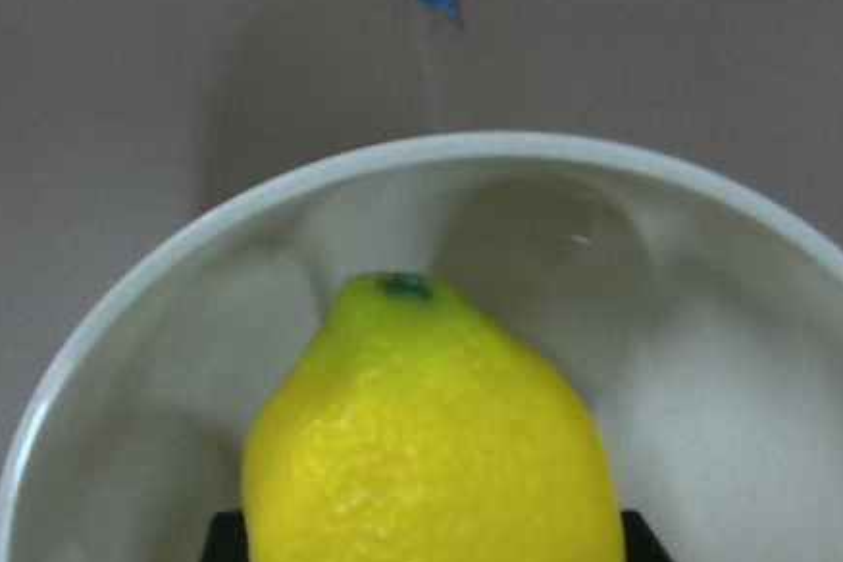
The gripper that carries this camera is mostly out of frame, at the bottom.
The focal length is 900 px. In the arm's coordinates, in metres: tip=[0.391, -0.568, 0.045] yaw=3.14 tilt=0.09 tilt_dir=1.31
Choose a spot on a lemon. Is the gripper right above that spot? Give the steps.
Lemon: pixel (435, 505)
Spot straight below the gripper: (415, 439)
Error right in the picture ≈ 0.000 m
Error up in the picture ≈ 0.026 m (as if seen from straight overhead; perspective puts the point's pixel below the landing spot)
Picture right, in the arm's axes = (cos(yaw), sin(yaw)) = (cos(3.14), sin(3.14)) = (-1.000, 0.002)
Picture up, in the arm's axes = (-sin(yaw), cos(yaw)) = (-0.002, -1.000)
Move = error right * picture right + error up * picture up = 0.000 * (-1.000, 0.002) + 0.026 * (-0.002, -1.000) = (0.000, -0.026) m
Goal = tip + move = (0.391, -0.568) + (0.000, -0.026) = (0.391, -0.594) m
Distance to move = sqrt(0.000^2 + (-0.026)^2) = 0.026 m
Lined up (within 0.02 m)? 0.026 >= 0.02, so no
